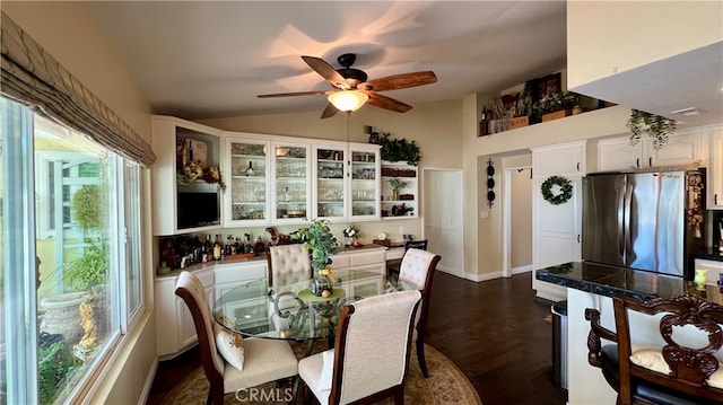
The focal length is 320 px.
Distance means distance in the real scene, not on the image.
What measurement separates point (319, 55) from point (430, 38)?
894mm

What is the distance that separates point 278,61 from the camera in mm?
2436

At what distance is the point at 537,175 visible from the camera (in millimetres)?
4742

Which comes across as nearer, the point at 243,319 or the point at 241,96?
the point at 243,319

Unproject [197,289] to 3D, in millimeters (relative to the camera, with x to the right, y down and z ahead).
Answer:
(-1050, 556, 2029)

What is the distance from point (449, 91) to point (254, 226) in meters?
3.30

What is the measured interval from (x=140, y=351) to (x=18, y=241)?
1658 mm

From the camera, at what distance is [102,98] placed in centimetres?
171

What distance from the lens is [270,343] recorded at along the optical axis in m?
2.27

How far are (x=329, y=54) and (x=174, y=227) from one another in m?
2.13

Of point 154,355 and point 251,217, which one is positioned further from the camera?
point 251,217

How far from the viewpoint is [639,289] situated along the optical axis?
65.7 inches

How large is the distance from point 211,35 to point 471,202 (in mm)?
4807

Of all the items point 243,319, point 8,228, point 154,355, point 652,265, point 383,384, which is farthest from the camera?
point 652,265

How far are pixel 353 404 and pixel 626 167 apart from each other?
417 centimetres

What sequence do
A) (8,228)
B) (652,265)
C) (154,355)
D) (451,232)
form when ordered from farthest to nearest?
(451,232) → (652,265) → (154,355) → (8,228)

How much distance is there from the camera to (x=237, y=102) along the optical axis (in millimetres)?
3301

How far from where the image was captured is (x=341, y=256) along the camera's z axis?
418cm

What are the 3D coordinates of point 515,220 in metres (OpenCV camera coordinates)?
(2.95, 0.35, 6.08)

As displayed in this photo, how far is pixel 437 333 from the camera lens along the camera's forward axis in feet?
11.5

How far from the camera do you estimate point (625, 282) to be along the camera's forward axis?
5.94 ft

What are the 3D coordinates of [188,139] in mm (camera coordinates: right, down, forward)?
(-1816, -663, 3328)
